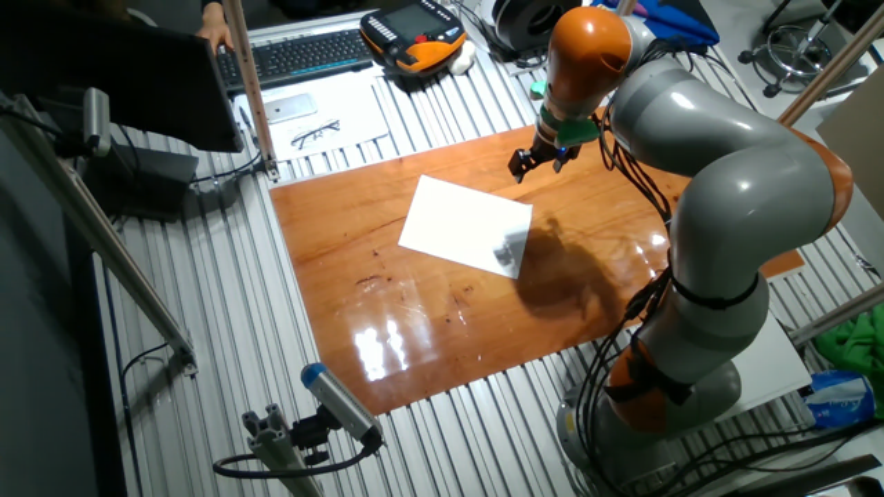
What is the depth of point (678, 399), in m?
0.924
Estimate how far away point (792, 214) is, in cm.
70.1
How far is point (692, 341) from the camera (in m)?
0.867
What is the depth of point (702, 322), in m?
0.840
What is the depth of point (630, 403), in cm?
95.4
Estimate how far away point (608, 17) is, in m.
0.964
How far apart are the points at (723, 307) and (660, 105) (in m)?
0.276
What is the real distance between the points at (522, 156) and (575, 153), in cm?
12.9
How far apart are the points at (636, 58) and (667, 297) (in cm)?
39.0
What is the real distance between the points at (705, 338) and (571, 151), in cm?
56.9
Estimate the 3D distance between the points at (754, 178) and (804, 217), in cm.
7.1
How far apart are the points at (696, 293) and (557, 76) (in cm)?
43.0
